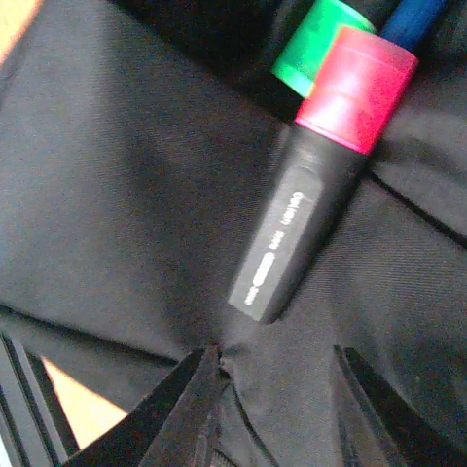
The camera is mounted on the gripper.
Suppose you drive the end effector forward by 0.097 m. Would you still come up short of the pink cap? Yes or no?
No
Which side of the fingers is the pink cap on, and how far over? (in m)
Right 0.026 m
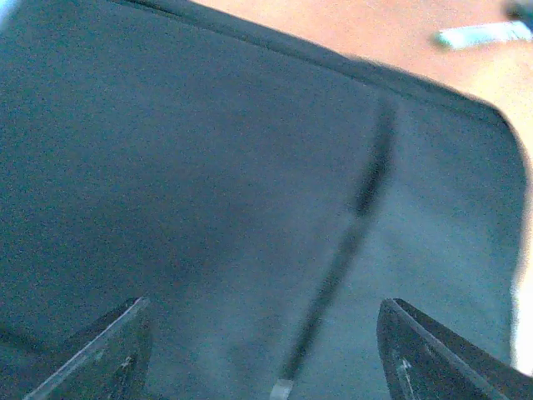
Suppose you drive the end effector forward by 0.2 m. Would you still come up short of the marker at (500, 32)? Yes or no?
Yes
Which side of the fingers is the marker at (500, 32) on, and how far over? (in m)
Right 0.262 m
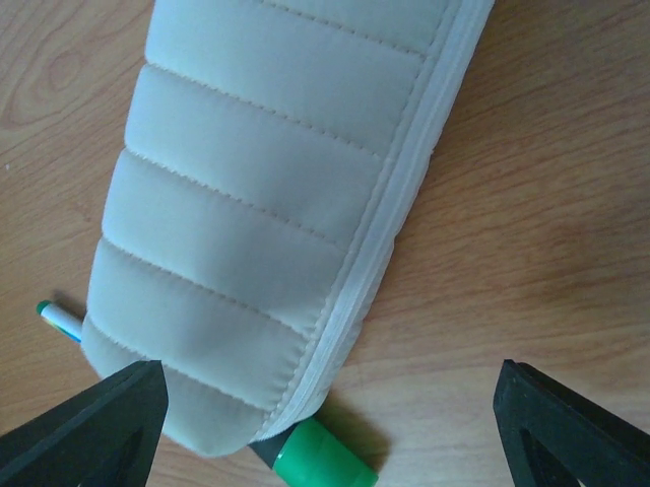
Suppose you drive the end effector forward by 0.04 m. Would you still come up short of the green cap at (312, 459)? Yes or no?
No
Which side of the fingers is the green cap at (312, 459) on, and how far over? (in m)
Left 0.006 m
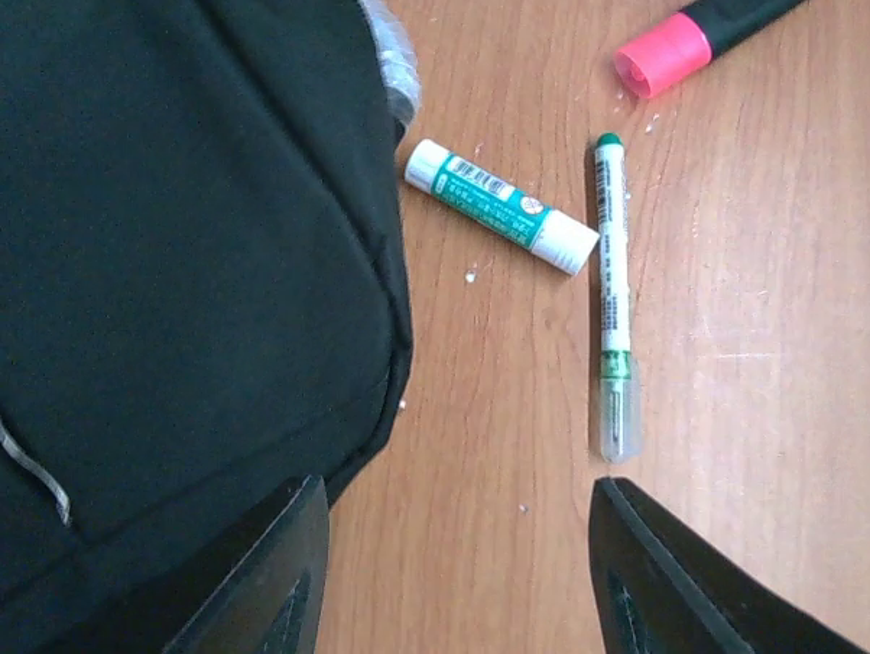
Suppose you drive the end effector forward by 0.2 m. Would you still come up short of the marker at (622, 429)? Yes or no?
No
Which side of the fingers is the zip on, and how far over? (in m)
Left 0.104 m
